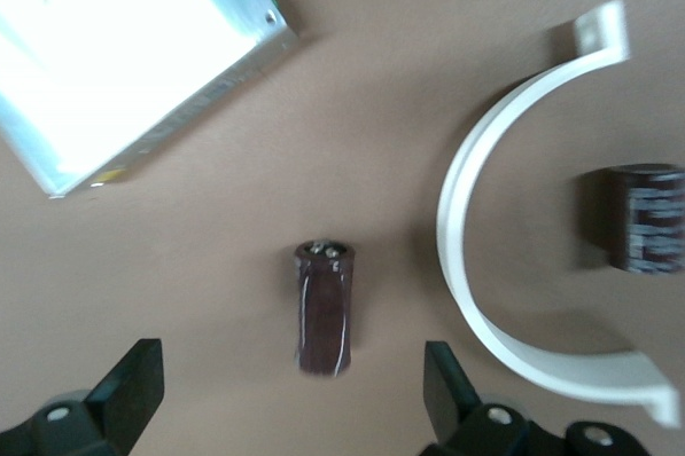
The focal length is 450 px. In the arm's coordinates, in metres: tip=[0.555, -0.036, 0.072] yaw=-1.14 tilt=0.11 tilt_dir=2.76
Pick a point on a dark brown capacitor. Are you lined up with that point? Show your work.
Dark brown capacitor: pixel (326, 308)
Going straight down, the gripper lands at: (308, 308)
Offset right in the image ≈ 0.009 m
Offset up in the image ≈ -0.001 m
Image right, in the arm's axes = (cos(yaw), sin(yaw)) = (cos(-1.14), sin(-1.14)) = (0.418, -0.909)
Image up, in the arm's axes = (-sin(yaw), cos(yaw)) = (0.909, 0.418)
Move = offset right × image right + offset up × image up = 0.009 × (0.418, -0.909) + (-0.001) × (0.909, 0.418) = (0.003, -0.009) m
New position = tip + move = (0.555, -0.036) + (0.003, -0.009) = (0.558, -0.045) m
Length of the move = √(0.003² + (-0.009)²) = 0.009 m
Lined up (within 0.02 m)? 0.009 < 0.02, so yes
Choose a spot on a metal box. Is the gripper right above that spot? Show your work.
Metal box: pixel (101, 45)
Going straight down, the gripper lands at: (308, 308)
Offset right in the image ≈ -0.082 m
Offset up in the image ≈ 0.123 m
Image right, in the arm's axes = (cos(yaw), sin(yaw)) = (cos(-1.14), sin(-1.14)) = (0.418, -0.909)
Image up, in the arm's axes = (-sin(yaw), cos(yaw)) = (0.909, 0.418)
Move = offset right × image right + offset up × image up = -0.082 × (0.418, -0.909) + 0.123 × (0.909, 0.418) = (0.078, 0.126) m
New position = tip + move = (0.555, -0.036) + (0.078, 0.126) = (0.633, 0.090) m
Length of the move = √(0.078² + 0.126²) = 0.148 m
Lined up (within 0.02 m)? 0.148 ≥ 0.02, so no
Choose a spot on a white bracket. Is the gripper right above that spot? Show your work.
White bracket: pixel (452, 229)
Going straight down, the gripper lands at: (308, 308)
Offset right in the image ≈ 0.067 m
Offset up in the image ≈ 0.040 m
Image right, in the arm's axes = (cos(yaw), sin(yaw)) = (cos(-1.14), sin(-1.14)) = (0.418, -0.909)
Image up, in the arm's axes = (-sin(yaw), cos(yaw)) = (0.909, 0.418)
Move = offset right × image right + offset up × image up = 0.067 × (0.418, -0.909) + 0.040 × (0.909, 0.418) = (0.064, -0.044) m
New position = tip + move = (0.555, -0.036) + (0.064, -0.044) = (0.619, -0.080) m
Length of the move = √(0.064² + (-0.044)²) = 0.078 m
Lined up (within 0.02 m)? 0.078 ≥ 0.02, so no
